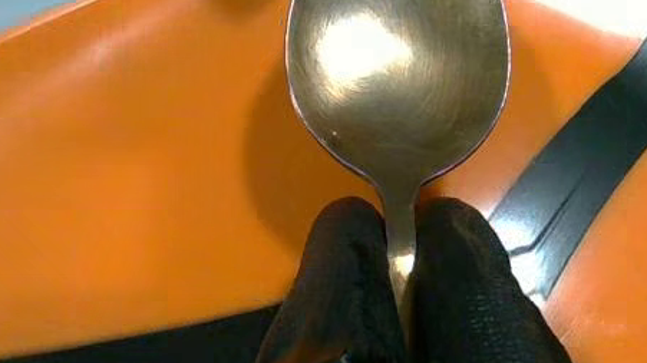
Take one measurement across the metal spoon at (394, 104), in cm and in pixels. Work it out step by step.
Real size ≈ 3.9 cm
Endpoints: (321, 141), (508, 49)
Size in the image = √((508 - 321)² + (141 - 49)²) = 208 px
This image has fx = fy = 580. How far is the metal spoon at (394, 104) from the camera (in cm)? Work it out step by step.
Distance = focal length · real size / size in the image = 580 · 3.9 / 208 = 10.9 cm
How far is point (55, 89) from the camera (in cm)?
12.1
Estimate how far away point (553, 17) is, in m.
0.137
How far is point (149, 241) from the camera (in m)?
0.115
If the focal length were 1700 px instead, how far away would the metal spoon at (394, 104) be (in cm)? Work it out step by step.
Distance = focal length · real size / size in the image = 1700 · 3.9 / 208 = 31.9 cm
